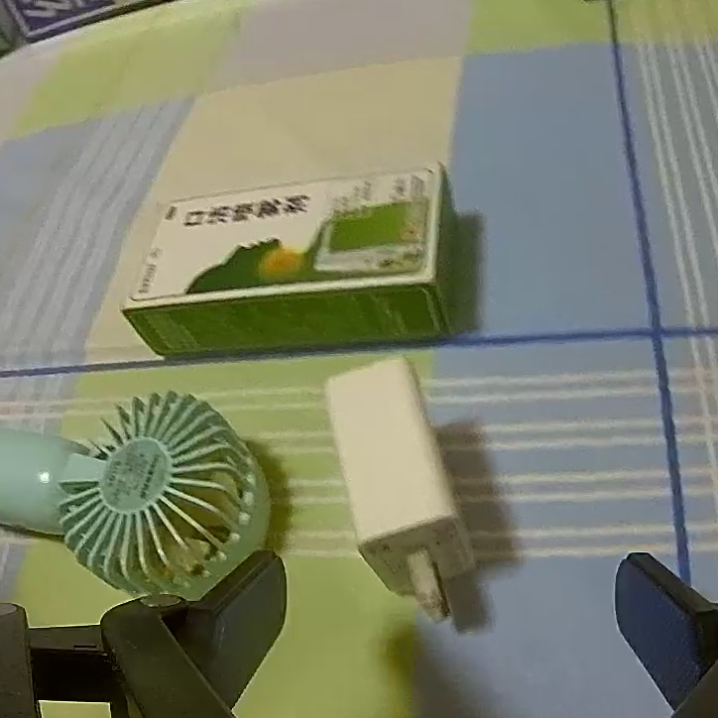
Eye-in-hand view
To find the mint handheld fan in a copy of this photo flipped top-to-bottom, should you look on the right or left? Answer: left
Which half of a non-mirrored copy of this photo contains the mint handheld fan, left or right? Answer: left
